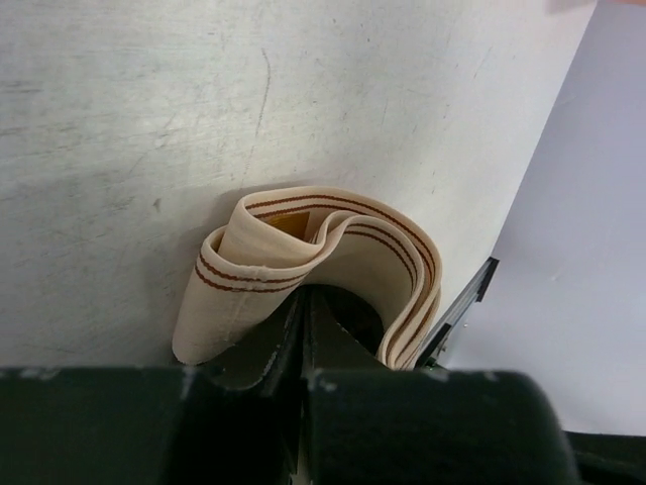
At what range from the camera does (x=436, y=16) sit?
0.15m

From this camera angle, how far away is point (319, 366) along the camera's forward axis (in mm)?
76

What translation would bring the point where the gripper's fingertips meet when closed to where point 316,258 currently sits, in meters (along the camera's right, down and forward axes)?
(0.004, -0.014, -0.045)

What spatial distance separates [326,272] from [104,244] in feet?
0.26

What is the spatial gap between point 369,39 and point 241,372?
4.23 inches

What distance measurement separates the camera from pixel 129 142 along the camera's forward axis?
0.07 meters

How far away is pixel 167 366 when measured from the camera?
11.2cm

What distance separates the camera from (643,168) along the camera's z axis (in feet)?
1.78

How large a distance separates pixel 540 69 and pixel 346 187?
0.31 m

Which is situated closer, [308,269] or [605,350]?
[308,269]

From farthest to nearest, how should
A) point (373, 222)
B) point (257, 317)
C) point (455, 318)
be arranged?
1. point (455, 318)
2. point (373, 222)
3. point (257, 317)

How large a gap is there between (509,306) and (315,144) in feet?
2.35

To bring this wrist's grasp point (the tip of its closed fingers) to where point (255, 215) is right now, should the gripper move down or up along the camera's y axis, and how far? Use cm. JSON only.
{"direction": "up", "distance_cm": 2.5}

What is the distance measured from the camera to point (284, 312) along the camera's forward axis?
0.11 m

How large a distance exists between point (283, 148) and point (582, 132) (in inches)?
24.40

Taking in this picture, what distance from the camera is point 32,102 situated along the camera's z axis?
0.06 meters

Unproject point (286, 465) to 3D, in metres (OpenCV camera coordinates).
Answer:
(-0.007, 0.041, 0.074)

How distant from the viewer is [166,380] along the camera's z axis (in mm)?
33

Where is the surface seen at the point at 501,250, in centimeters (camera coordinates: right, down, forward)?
(32.3, 0.5, 70.9)

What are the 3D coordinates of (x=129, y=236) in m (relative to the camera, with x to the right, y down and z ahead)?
(-0.041, -0.002, 0.084)

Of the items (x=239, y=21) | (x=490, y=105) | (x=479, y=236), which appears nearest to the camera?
(x=239, y=21)

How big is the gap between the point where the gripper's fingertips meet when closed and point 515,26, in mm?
221

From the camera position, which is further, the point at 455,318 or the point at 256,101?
the point at 455,318

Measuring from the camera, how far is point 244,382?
6.6cm

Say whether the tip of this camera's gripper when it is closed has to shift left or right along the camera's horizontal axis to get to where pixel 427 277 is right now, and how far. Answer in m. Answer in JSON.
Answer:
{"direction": "right", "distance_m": 0.041}

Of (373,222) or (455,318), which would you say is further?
(455,318)

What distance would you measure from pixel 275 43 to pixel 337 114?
0.04m
